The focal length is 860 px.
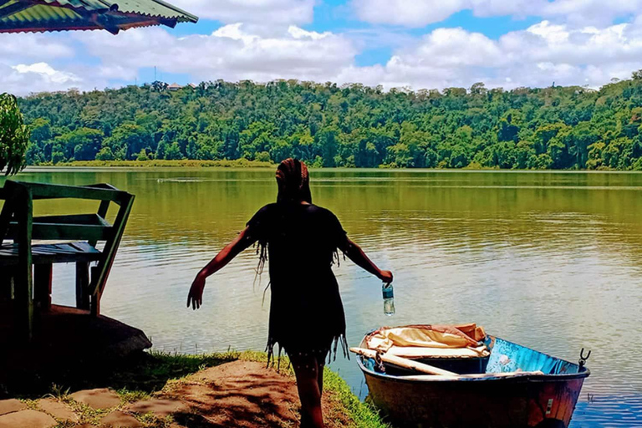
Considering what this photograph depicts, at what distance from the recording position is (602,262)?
18.7 m

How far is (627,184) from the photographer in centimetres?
6350

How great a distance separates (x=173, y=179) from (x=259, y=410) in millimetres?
68159

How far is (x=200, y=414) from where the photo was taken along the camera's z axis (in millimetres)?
5711

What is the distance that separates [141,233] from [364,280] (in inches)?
400

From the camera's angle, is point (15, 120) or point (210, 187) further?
point (210, 187)

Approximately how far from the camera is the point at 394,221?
28578mm

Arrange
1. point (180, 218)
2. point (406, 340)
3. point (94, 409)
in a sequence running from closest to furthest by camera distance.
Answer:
1. point (94, 409)
2. point (406, 340)
3. point (180, 218)

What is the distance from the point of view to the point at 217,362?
7.62 metres

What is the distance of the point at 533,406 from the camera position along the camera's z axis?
6.85m

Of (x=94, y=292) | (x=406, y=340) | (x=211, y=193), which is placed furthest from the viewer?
(x=211, y=193)

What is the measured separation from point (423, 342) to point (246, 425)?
115 inches

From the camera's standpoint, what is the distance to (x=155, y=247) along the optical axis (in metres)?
20.2

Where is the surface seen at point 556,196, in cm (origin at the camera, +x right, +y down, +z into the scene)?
(1255, -91, 4562)

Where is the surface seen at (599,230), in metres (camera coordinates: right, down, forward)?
(8.49, 0.50, 26.05)

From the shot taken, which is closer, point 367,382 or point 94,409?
point 94,409

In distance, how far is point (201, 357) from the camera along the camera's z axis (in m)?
8.05

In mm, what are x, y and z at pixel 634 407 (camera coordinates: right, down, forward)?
(3104, 1919, 8484)

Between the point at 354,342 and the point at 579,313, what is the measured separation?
13.4 ft

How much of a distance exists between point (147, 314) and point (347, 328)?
2938mm

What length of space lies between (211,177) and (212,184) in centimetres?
1890

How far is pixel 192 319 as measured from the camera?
1185cm

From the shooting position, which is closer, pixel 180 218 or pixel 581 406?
pixel 581 406
